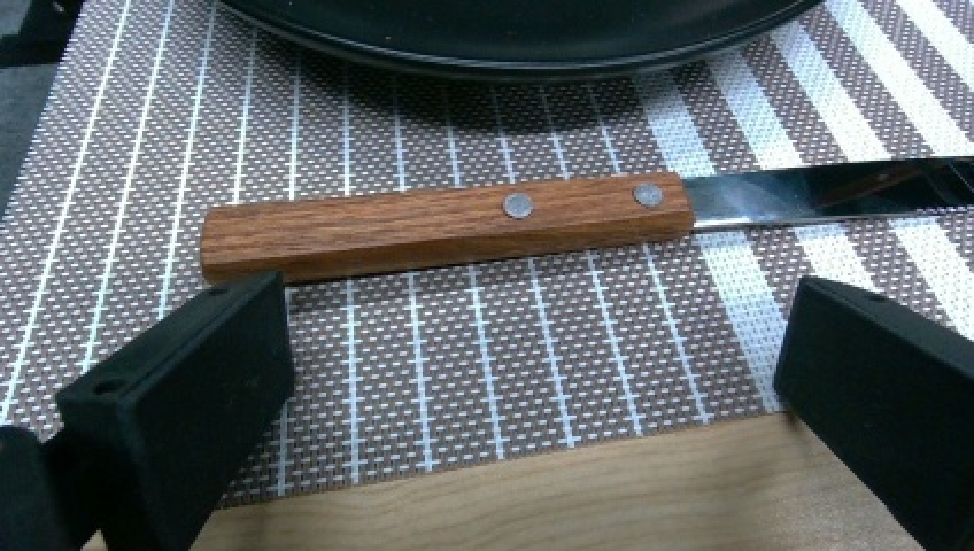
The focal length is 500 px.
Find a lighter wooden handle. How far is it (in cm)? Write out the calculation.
Position in the image: (320, 239)
Opposite edges: (199, 249), (690, 210)
Size in the image = sqrt((690 - 199)**2 + (249 - 210)**2) = 493 px
True size ~ 9.8 cm
Distance = focal length * true size / size in the image = 500 * 9.8 / 493 = 9.9 cm
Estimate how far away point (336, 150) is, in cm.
12.2
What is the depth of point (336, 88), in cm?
13.2
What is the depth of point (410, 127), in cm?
12.6
